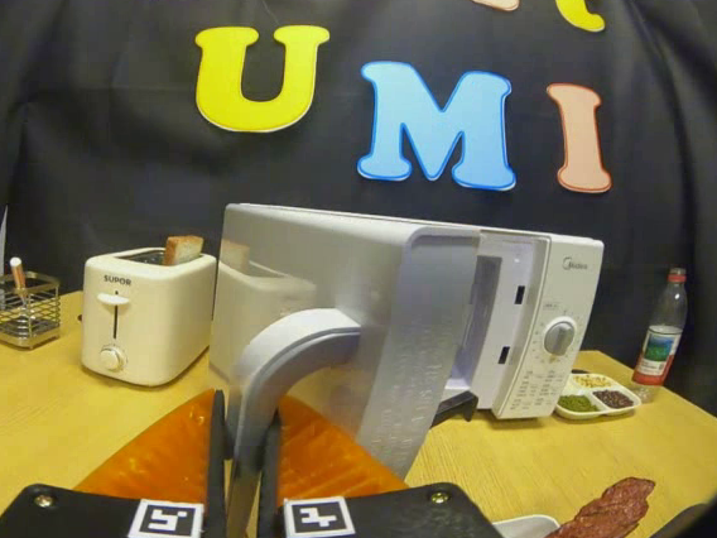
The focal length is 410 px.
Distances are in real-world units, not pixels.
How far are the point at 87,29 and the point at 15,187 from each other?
0.502 metres

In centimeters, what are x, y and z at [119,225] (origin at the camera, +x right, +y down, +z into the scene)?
(-49.9, -10.0, 76.1)

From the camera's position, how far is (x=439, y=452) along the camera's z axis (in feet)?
1.159

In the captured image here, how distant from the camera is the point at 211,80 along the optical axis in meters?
0.764

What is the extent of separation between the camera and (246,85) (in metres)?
0.773

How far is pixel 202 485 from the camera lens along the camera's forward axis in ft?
0.261

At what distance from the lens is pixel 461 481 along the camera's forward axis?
305 mm

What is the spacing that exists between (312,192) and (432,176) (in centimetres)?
24.6

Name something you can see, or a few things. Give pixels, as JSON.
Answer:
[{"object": "food", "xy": [590, 527]}, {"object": "microwave door handle", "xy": [287, 363]}]

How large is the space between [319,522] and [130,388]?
0.395 m

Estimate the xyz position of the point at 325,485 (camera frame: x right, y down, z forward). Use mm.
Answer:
(-4, 60, 88)

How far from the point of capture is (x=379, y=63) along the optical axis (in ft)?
2.602

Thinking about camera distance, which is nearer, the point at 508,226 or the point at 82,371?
the point at 82,371

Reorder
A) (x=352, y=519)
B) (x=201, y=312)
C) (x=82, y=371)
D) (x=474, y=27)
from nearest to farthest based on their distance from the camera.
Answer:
(x=352, y=519) → (x=82, y=371) → (x=201, y=312) → (x=474, y=27)

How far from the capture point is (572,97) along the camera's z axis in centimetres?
82.8

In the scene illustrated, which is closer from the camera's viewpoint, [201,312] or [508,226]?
[201,312]

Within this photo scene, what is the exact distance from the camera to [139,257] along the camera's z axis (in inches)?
17.89

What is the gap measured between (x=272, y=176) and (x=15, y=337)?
22.84 inches
